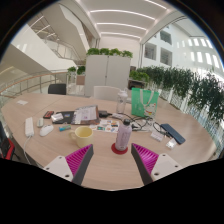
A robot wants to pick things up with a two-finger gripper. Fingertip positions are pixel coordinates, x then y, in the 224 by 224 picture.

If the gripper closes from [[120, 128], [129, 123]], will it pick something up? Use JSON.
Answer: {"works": true}

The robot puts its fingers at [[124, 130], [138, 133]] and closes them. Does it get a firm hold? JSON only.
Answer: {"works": false, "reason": "misses"}

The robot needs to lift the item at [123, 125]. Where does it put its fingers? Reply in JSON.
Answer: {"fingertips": [[119, 123], [132, 127]]}

